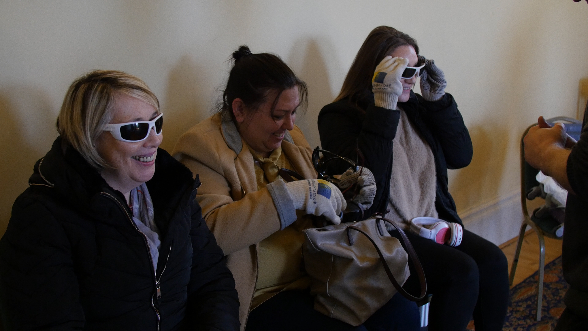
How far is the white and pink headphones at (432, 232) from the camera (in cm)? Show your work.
Edges: (410, 223), (462, 236)
Real size ~ 21.7 cm
Size in the image = sqrt((462 - 410)**2 + (236 - 223)**2) = 54 px
Focal length ~ 430 px
Depth = focal length * real size / size in the image = 430 * 21.7 / 54 = 172.8 cm
